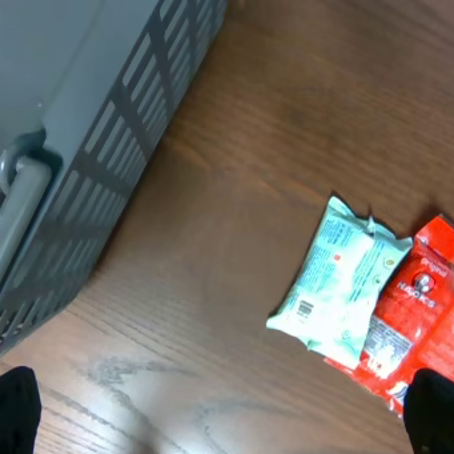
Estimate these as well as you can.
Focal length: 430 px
Quick one: is the package near [448, 294] leftward of the tool tip? Reply YES or NO.
NO
So is the pale green packet near [356, 253] left of the fingers, or right of them?
Right
how much further forward from the fingertips to the package near [448, 294]
About 23.8 centimetres
How far should I advance the hand so its fingertips are level with the pale green packet near [356, 253]?
About 26.5 centimetres
